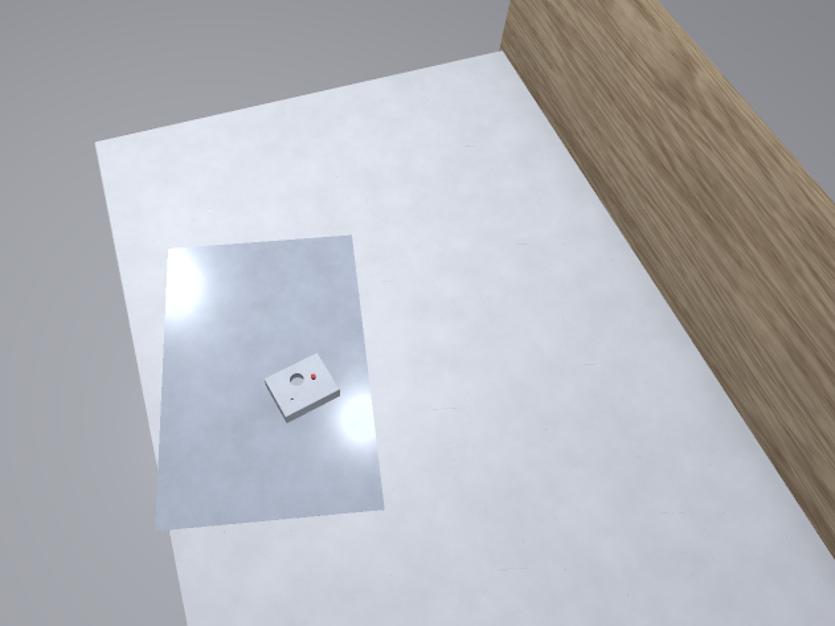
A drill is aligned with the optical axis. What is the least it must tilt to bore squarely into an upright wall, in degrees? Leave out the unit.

58

